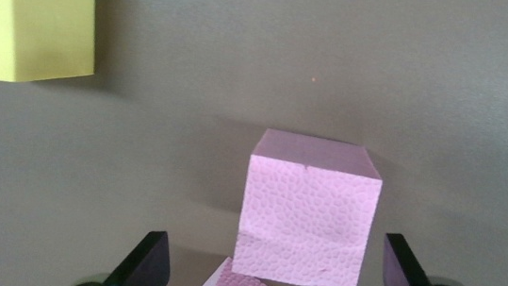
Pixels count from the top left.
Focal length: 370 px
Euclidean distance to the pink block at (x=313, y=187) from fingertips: 3cm
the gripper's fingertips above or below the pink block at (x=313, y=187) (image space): below
